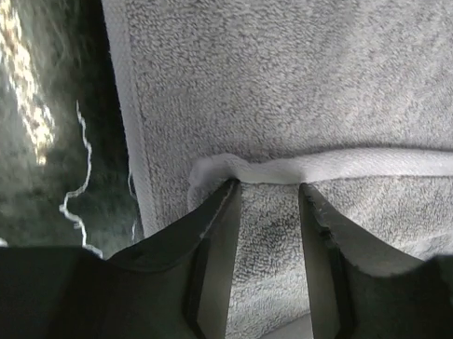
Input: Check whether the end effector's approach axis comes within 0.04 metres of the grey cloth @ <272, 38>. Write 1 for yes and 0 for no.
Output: 0
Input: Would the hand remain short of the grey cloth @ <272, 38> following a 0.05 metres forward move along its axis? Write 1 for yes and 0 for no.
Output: 0
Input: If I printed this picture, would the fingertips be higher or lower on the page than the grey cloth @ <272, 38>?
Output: lower
